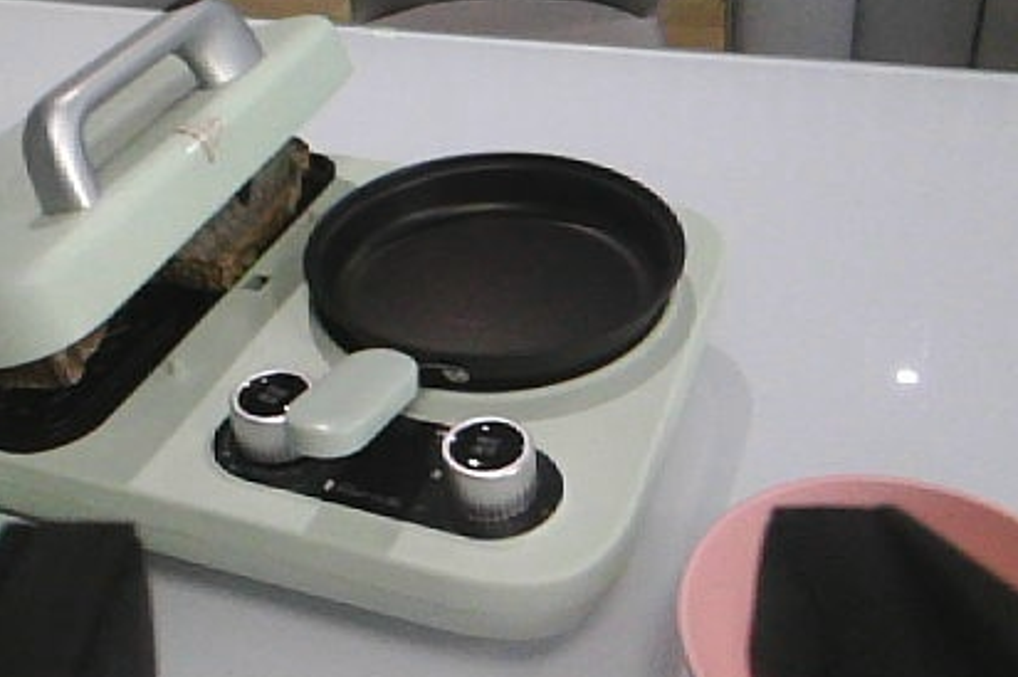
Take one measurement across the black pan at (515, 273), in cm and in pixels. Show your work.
Actual span ≈ 15.7 cm
Edges: (305, 271), (680, 271)
Span in pixels = 680 − 305 = 375 px
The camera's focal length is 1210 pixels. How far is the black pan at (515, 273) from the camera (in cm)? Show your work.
Distance from the camera = focal length × actual span / span in pixels = 1210 × 15.7 / 375 = 50.7 cm
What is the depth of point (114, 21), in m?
1.008
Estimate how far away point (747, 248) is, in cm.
65.2
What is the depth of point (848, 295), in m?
0.611
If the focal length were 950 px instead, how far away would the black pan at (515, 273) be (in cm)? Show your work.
Distance from the camera = focal length × actual span / span in pixels = 950 × 15.7 / 375 = 39.8 cm
